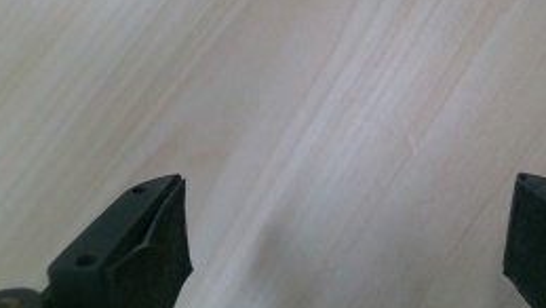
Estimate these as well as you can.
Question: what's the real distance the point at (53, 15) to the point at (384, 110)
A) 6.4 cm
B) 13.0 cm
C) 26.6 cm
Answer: B

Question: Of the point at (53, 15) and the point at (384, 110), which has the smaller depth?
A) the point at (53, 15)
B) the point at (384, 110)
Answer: B

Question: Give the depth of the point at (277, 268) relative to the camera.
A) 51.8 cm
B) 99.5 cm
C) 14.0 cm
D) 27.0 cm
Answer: C

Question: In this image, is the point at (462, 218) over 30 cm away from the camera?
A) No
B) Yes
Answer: A

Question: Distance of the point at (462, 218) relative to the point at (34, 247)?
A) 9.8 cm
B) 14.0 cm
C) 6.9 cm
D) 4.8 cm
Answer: B

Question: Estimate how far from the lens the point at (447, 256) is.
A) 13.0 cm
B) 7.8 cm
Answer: A

